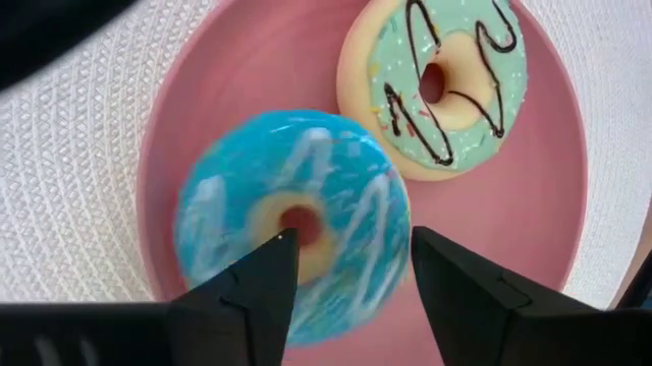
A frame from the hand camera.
Which way would a fan aimed from the mint-green donut near (x=444, y=148) at the blue donut near (x=302, y=161) push the air, right or left as seen by the camera? Return JSON.
Answer: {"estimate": "left"}
To push the blue donut near (x=302, y=161) away from the mint-green donut near (x=444, y=148), should I put my hand on the right or left side of the blue donut near (x=302, y=161), as seen from the camera? Return JSON.
Answer: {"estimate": "right"}
